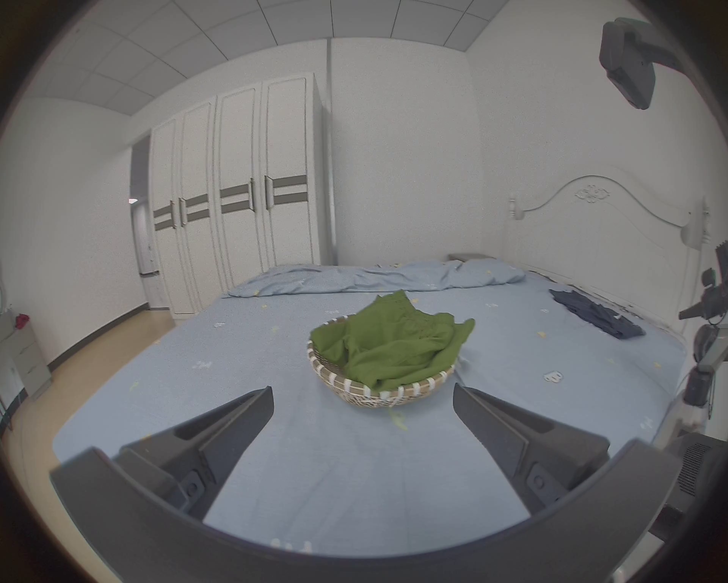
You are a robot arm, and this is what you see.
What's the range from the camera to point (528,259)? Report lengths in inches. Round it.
47in.
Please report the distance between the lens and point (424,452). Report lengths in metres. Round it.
0.22m.
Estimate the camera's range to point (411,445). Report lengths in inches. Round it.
9in.
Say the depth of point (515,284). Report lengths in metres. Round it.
0.92m.
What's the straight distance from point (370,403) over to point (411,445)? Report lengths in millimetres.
87mm.
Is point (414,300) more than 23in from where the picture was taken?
Yes.
